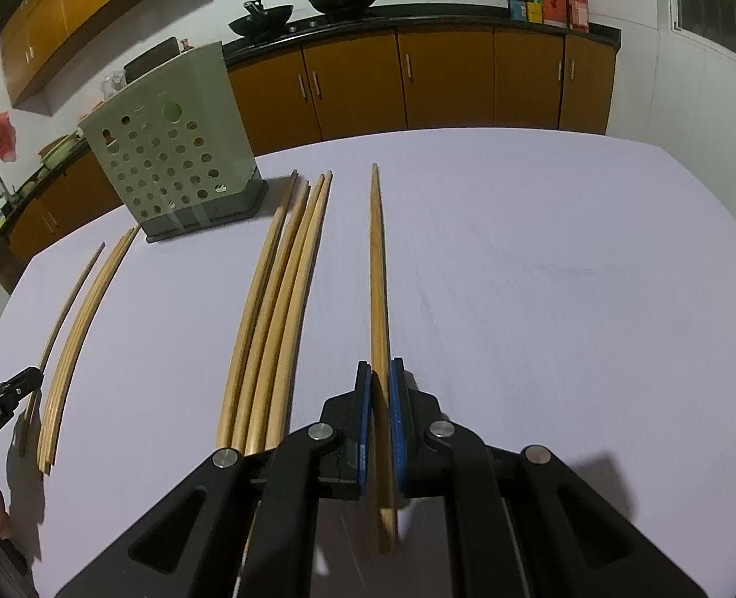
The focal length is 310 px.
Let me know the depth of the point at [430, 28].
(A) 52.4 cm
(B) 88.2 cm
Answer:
(B)
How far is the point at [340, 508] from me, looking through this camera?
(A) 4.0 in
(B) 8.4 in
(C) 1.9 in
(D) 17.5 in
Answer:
(A)
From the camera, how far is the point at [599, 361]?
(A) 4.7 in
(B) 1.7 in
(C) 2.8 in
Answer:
(A)
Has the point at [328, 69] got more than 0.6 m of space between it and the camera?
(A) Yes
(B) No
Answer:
(A)
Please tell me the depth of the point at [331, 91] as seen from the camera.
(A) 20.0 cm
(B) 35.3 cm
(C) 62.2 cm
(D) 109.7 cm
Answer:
(D)
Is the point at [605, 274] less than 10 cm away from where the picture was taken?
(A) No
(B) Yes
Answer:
(A)
